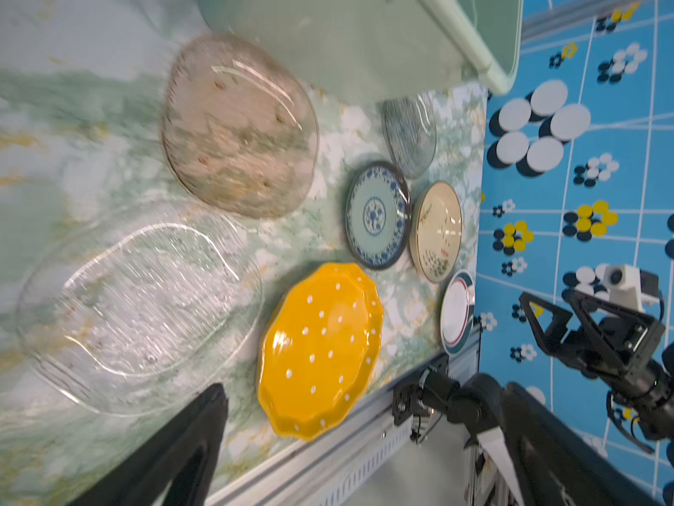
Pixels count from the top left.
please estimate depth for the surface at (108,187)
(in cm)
That's 22 cm.

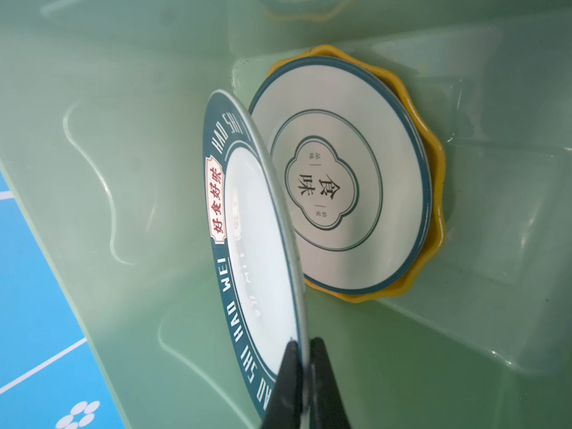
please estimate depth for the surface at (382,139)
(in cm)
That's 15 cm.

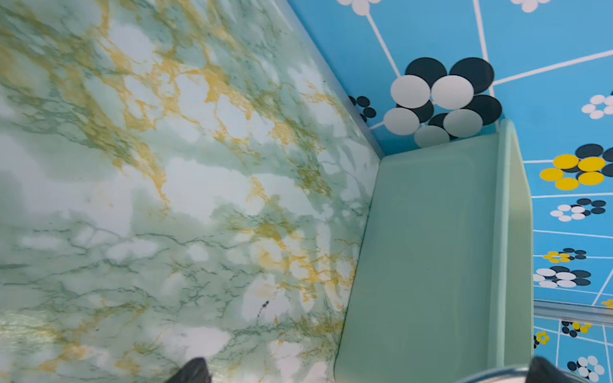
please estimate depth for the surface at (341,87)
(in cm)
That's 46 cm.

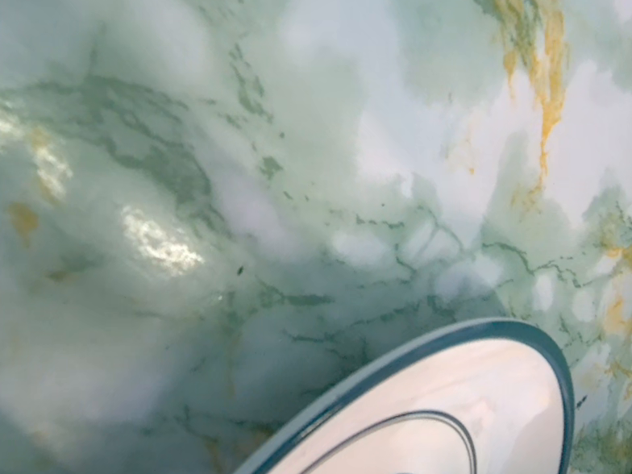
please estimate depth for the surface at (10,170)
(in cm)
That's 7 cm.

